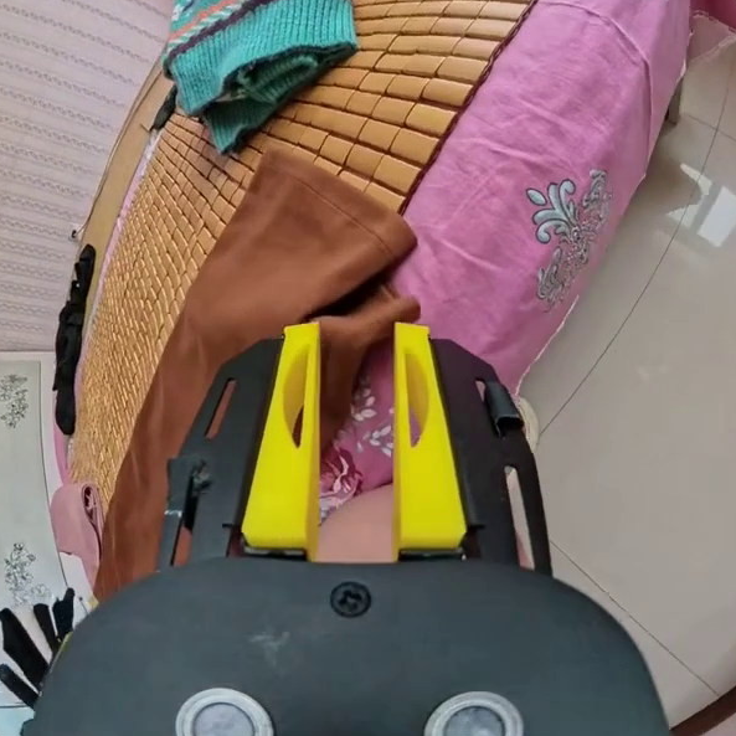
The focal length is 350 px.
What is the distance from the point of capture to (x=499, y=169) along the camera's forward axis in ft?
0.582

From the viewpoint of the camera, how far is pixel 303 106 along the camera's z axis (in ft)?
0.932

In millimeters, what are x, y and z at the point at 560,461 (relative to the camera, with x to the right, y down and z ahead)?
(352, 177, 578)

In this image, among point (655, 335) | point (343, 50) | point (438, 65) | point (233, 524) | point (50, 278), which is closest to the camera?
point (233, 524)

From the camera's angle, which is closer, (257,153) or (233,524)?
(233,524)

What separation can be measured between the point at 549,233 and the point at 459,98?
10.9 cm

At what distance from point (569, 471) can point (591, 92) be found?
1.958ft

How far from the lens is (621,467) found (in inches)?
20.10

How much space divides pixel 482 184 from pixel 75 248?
2015mm

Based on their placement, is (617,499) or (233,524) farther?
(617,499)

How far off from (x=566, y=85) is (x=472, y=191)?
0.326 feet

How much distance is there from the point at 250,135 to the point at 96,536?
3.141 ft

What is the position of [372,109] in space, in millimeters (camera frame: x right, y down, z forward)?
(6, -204, 228)

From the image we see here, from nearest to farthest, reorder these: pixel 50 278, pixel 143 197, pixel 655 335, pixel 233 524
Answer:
pixel 233 524 < pixel 655 335 < pixel 143 197 < pixel 50 278

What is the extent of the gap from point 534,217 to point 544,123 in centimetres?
6.0

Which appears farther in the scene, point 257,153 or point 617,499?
point 617,499

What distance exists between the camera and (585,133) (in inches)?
6.34

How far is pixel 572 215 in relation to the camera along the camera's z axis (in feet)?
0.613

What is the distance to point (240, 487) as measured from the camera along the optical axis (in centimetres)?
6.9

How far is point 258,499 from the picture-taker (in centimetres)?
6.8

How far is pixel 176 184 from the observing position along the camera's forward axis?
1.615ft

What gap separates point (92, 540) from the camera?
2.200ft

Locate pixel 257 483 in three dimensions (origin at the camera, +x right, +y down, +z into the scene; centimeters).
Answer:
(-2.3, 2.5, 7.0)
